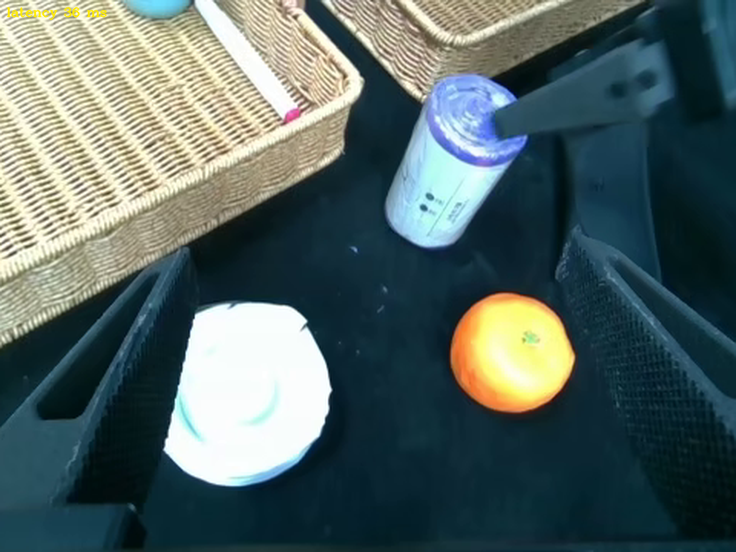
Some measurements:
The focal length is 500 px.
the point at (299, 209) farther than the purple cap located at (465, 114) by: 8 cm
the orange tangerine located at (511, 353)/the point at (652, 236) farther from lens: the point at (652, 236)
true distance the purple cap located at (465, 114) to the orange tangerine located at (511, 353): 14 cm
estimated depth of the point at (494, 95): 30 cm
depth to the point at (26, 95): 35 cm
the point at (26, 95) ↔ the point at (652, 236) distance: 48 cm
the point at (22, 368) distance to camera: 28 cm
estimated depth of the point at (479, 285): 37 cm
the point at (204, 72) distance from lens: 39 cm
